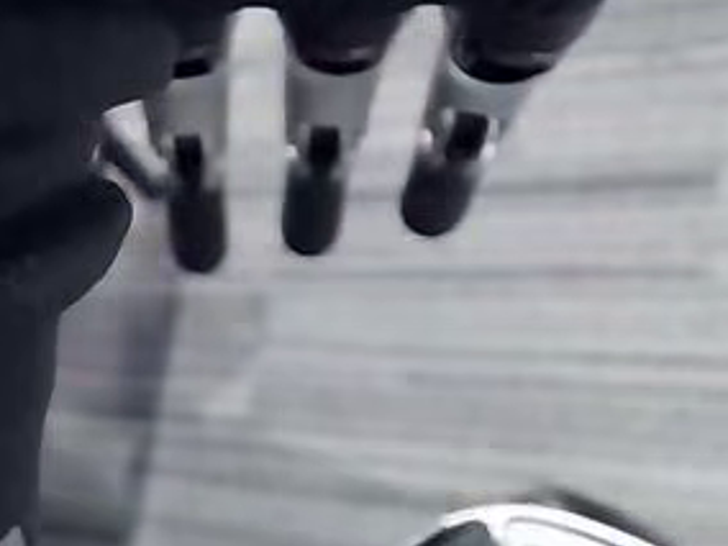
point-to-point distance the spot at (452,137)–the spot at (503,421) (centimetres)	49.4
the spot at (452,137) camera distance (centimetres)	15.5
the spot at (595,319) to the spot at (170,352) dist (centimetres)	38.0
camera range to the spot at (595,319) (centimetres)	62.6
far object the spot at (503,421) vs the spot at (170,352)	spot at (170,352)
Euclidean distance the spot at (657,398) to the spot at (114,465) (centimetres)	47.4
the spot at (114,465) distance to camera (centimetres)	70.7
